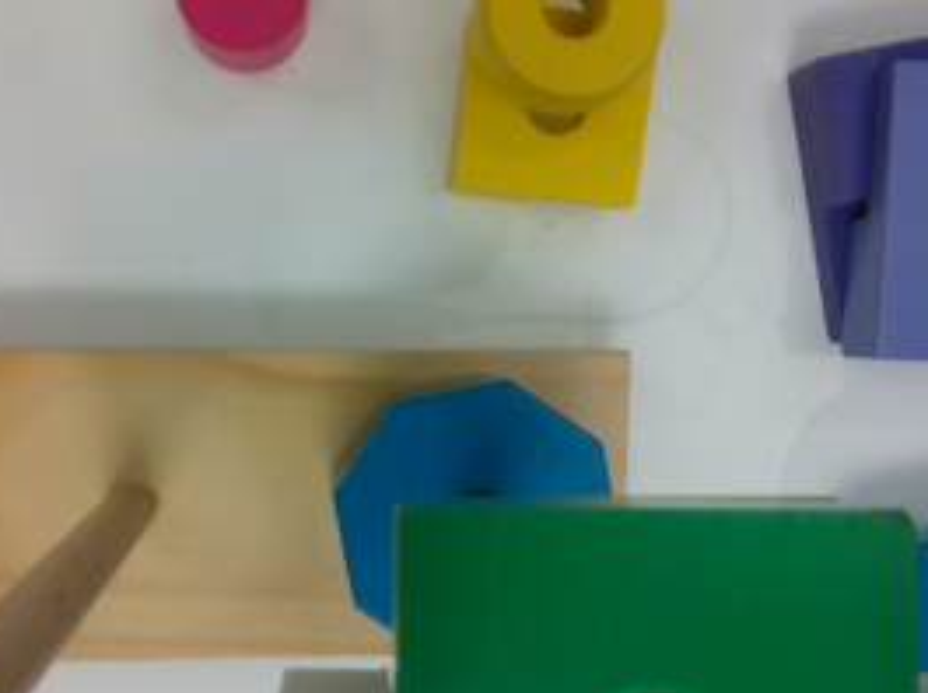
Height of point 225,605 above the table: 1.8 cm.
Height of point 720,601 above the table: 20.7 cm.
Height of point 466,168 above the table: 1.8 cm.
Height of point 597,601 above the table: 20.6 cm.
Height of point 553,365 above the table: 1.7 cm.
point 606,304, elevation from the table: 0.0 cm.
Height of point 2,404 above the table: 1.9 cm.
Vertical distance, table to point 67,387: 1.9 cm.
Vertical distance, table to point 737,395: 0.0 cm.
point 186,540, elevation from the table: 1.8 cm.
